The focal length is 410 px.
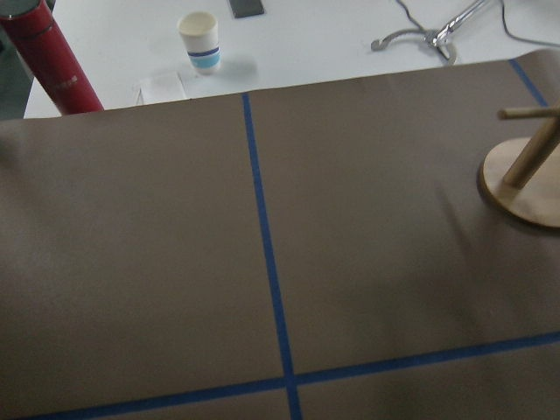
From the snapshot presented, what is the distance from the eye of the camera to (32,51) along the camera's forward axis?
49.9 cm

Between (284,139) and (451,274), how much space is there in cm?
25.3

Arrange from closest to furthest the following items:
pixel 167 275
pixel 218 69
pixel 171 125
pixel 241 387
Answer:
pixel 241 387
pixel 167 275
pixel 171 125
pixel 218 69

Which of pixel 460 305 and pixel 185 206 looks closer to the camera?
pixel 460 305

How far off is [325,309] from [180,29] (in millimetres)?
514

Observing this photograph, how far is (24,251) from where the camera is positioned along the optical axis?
0.44 meters

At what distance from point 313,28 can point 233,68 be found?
0.19 metres

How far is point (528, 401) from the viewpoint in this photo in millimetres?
352

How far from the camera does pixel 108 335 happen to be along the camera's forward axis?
394 millimetres

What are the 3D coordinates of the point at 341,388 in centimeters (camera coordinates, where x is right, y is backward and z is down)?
(5.5, -36.3, 15.7)

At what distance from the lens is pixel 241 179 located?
488mm

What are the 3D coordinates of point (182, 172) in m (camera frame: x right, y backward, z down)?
(-0.119, -0.496, -0.048)

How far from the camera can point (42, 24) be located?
0.49 meters

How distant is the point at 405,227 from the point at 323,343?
158mm

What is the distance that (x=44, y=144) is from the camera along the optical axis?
528 millimetres

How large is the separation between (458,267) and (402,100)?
24.7 cm

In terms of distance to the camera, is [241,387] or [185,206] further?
[185,206]

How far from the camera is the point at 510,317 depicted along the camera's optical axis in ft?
1.28

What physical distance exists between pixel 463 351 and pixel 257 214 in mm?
247

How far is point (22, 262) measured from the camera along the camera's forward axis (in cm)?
43.7

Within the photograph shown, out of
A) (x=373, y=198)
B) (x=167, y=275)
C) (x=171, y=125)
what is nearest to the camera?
(x=167, y=275)

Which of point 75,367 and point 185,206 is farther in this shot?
point 185,206

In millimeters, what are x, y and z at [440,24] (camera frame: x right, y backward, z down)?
(320, -812, -375)
